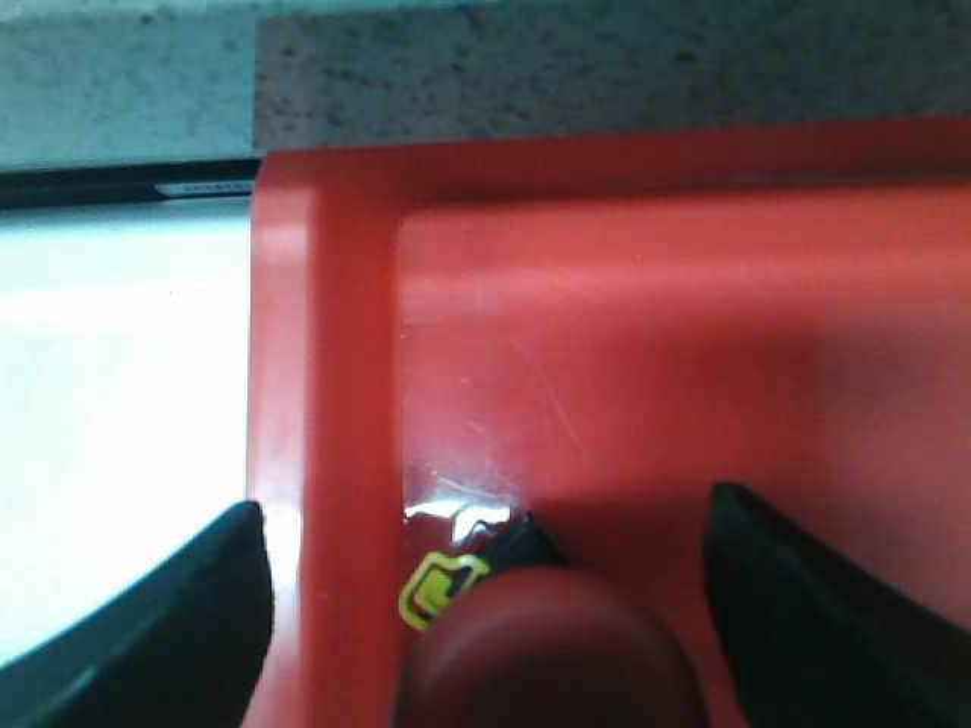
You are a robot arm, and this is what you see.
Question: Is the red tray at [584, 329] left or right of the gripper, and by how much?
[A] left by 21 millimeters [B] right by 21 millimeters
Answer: [B] right by 21 millimeters

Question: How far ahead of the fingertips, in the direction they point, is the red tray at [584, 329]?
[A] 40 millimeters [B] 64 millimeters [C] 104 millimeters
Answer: [B] 64 millimeters

